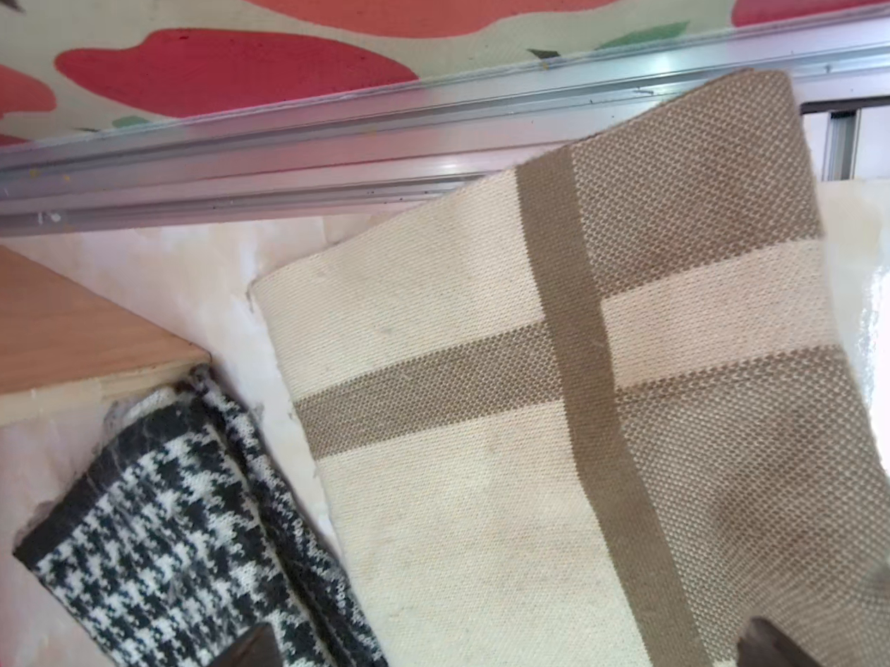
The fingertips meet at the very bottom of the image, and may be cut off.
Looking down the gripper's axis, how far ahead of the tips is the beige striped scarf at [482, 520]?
Estimated 10.1 centimetres.
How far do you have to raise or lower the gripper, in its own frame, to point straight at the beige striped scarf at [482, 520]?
It's 5.5 centimetres down in the gripper's frame.
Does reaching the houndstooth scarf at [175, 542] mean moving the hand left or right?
It's left for the houndstooth scarf at [175, 542].
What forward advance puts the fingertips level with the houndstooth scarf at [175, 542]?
13.0 centimetres.
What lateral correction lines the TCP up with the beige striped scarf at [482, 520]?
It's 0.9 centimetres left.
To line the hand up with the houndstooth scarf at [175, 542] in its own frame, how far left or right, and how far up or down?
It's 17.6 centimetres left and 9.7 centimetres down.
